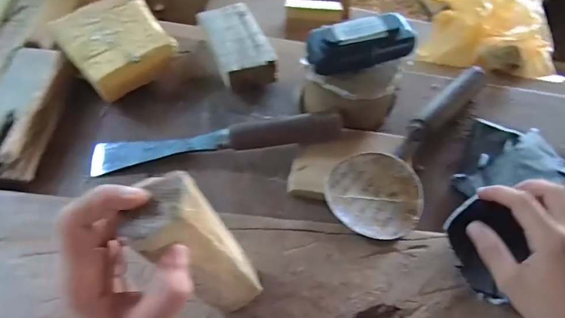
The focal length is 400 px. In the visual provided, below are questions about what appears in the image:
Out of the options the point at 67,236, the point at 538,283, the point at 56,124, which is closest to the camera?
the point at 67,236

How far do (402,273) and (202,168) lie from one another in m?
0.231

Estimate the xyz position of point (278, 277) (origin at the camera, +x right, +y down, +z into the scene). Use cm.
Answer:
(-0.3, 10.4, 34.3)

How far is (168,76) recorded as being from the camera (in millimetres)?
487

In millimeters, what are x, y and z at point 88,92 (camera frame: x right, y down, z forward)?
(-233, -79, 490)

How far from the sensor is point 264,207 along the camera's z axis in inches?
15.81

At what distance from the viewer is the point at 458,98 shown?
0.442 metres

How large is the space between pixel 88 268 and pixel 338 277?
0.684ft

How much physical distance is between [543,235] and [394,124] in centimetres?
21.0

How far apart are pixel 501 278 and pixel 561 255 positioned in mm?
44

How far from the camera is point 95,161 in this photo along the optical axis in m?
0.444

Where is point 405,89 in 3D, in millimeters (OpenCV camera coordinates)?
(150, -84, 482)

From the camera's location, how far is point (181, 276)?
20.8cm

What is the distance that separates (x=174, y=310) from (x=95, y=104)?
0.364 meters

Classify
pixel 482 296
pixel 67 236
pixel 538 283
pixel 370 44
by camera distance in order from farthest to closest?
pixel 370 44 → pixel 482 296 → pixel 538 283 → pixel 67 236

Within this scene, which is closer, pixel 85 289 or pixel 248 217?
pixel 85 289

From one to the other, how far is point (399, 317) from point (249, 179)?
201 mm

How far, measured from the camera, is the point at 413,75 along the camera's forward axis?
0.498m

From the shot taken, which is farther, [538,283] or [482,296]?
[482,296]

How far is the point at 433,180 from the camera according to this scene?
1.394 feet

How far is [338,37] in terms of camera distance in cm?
38.2

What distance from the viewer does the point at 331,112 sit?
0.414m

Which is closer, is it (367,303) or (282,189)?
(367,303)
